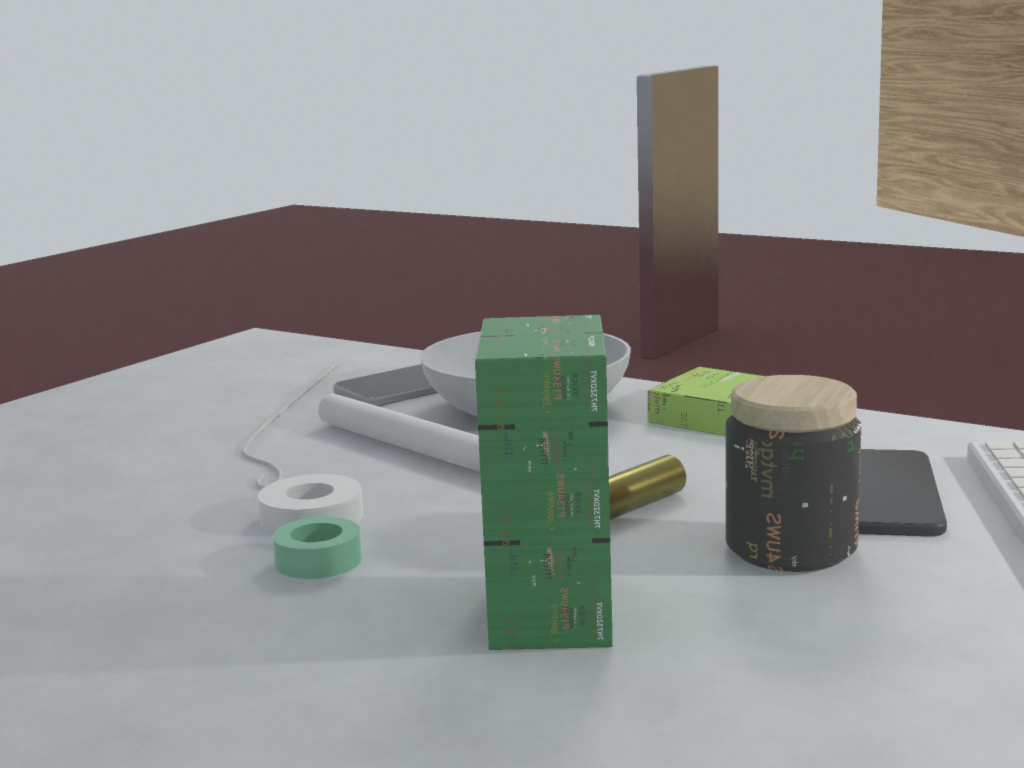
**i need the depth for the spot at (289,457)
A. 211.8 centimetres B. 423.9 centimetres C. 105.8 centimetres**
C. 105.8 centimetres

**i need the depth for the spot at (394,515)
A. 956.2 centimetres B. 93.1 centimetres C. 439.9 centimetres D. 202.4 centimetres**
B. 93.1 centimetres

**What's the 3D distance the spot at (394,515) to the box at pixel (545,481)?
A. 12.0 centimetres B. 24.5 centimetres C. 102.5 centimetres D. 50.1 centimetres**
B. 24.5 centimetres

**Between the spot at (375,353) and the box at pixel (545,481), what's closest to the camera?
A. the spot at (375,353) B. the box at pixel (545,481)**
B. the box at pixel (545,481)

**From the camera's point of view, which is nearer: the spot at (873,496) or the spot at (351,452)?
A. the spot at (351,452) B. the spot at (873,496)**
B. the spot at (873,496)

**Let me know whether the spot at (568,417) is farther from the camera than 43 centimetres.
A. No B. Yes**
B. Yes

